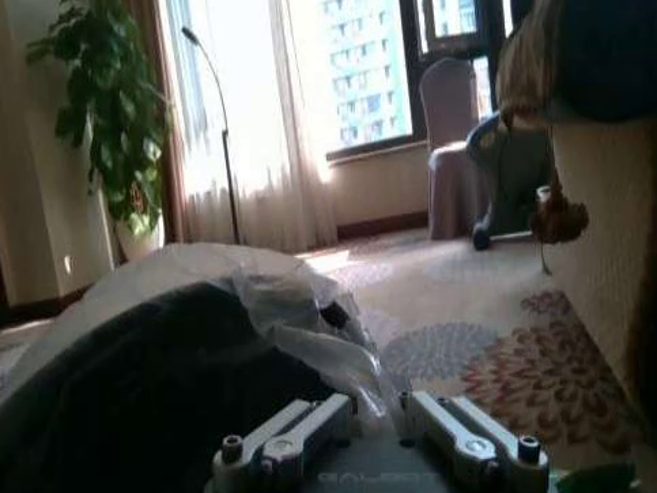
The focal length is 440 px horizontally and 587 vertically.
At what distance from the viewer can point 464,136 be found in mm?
3094

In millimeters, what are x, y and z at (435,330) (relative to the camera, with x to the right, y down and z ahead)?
(356, 208, 1461)

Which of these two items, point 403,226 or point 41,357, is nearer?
point 41,357

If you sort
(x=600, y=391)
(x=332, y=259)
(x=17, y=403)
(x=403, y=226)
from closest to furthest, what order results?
1. (x=17, y=403)
2. (x=600, y=391)
3. (x=332, y=259)
4. (x=403, y=226)

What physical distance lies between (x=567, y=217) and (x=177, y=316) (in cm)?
67.1

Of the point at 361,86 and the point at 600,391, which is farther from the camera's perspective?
the point at 361,86

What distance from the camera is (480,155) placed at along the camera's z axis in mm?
2383

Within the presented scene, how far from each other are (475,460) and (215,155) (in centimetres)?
370.3

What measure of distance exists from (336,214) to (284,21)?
1170 mm

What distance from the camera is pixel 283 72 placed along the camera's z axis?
3416 mm

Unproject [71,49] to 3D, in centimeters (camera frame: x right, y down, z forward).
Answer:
(-171.7, -98.5, 298.7)

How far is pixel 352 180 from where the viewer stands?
11.322 ft

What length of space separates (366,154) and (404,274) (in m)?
1.382

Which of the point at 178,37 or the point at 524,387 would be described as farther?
the point at 178,37

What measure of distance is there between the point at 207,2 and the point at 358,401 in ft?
12.495

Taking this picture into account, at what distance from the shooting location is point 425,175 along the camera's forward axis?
328.5cm

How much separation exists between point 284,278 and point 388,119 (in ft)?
11.052

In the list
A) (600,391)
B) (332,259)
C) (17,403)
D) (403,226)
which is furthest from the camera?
(403,226)

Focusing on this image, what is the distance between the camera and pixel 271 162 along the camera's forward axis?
11.577ft

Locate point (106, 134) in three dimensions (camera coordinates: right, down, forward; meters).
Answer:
(-1.479, -0.561, 2.984)

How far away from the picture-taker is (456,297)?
1.697 metres

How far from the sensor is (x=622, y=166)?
2.575 feet

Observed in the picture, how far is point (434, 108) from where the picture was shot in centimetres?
314.1
